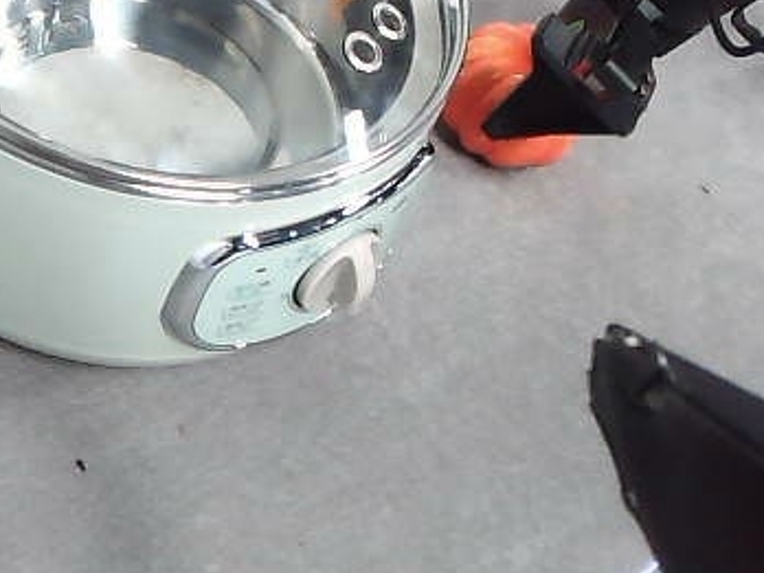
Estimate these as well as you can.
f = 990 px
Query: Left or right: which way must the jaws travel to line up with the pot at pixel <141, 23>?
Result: left
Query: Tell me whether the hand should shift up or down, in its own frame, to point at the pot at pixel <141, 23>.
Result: down
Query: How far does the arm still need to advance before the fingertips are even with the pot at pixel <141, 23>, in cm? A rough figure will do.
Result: 39
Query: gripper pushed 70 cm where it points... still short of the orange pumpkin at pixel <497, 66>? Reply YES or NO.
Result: NO
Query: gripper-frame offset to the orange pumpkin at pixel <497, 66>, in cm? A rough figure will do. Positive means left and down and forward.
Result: -12, 6, 39
